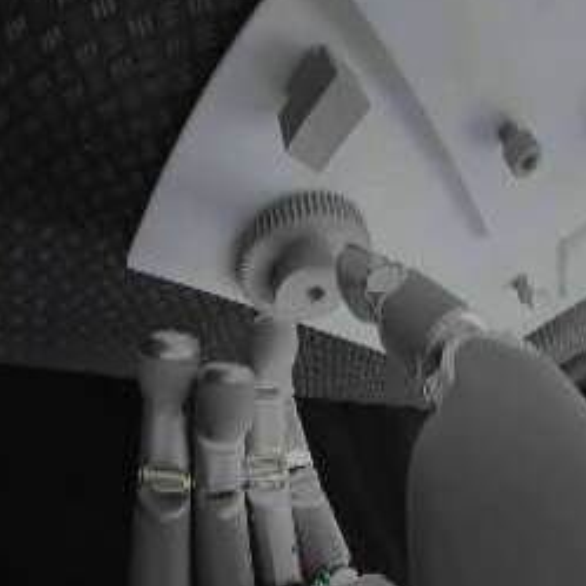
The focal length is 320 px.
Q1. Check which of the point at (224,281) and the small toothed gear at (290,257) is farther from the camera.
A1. That would be the point at (224,281).

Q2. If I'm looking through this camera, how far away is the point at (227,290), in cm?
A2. Its depth is about 16.5 cm.

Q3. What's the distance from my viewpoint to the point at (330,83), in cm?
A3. 7.3 cm or so.

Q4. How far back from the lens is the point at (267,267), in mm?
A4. The depth is 144 mm.

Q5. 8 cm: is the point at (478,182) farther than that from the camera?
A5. Yes.

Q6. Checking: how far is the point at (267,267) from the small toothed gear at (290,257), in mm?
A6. Roughly 13 mm in a straight line.

